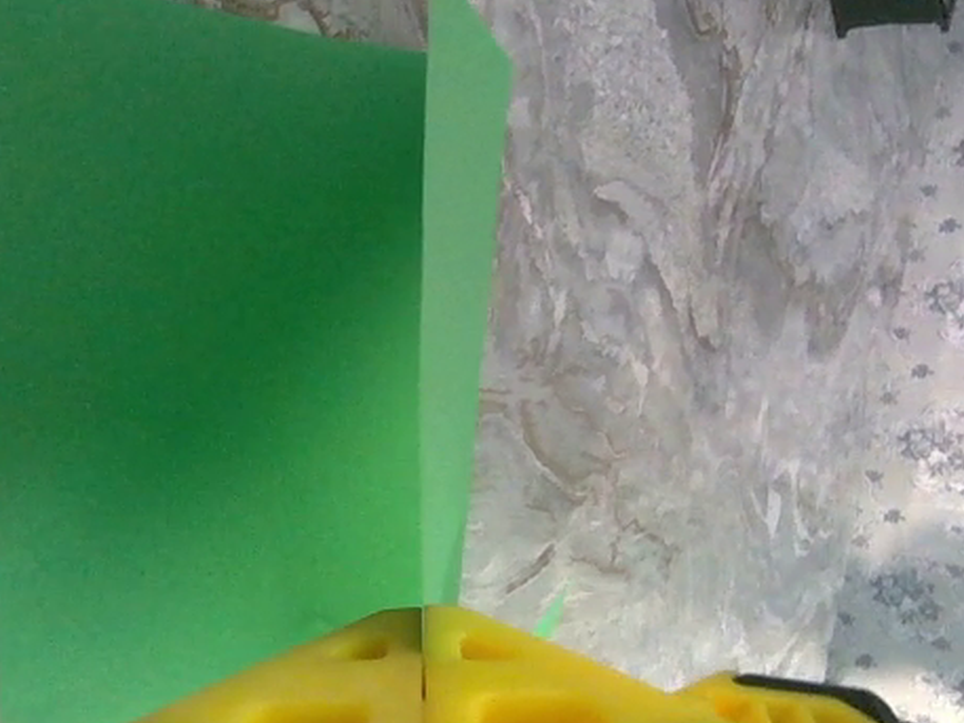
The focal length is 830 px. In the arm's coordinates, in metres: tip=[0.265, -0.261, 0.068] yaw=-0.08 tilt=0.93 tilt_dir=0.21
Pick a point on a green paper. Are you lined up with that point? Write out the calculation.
Green paper: pixel (233, 235)
Spot straight below the gripper: (152, 534)
Offset right in the picture ≈ 0.016 m
Offset up in the picture ≈ 0.044 m
Picture right, in the arm's axes = (cos(yaw), sin(yaw)) = (cos(-0.08), sin(-0.08)) = (0.997, -0.080)
Picture up, in the arm's axes = (-sin(yaw), cos(yaw)) = (0.080, 0.997)
Move = offset right × picture right + offset up × picture up = 0.016 × (0.997, -0.080) + 0.044 × (0.080, 0.997) = (0.019, 0.043) m
Target = tip + move = (0.265, -0.261) + (0.019, 0.043) = (0.284, -0.218) m
Length of the move = √(0.019² + 0.043²) = 0.047 m
Lined up (within 0.02 m)? 0.047 ≥ 0.02, so no
